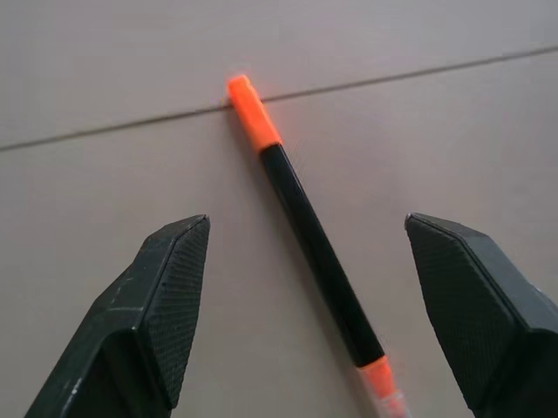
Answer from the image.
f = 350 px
camera range to the point at (246, 151): 5.6 inches
camera range to the point at (296, 236): 5.2 inches
camera range to the point at (290, 392): 4.5 inches
camera range to the point at (289, 263): 5.1 inches
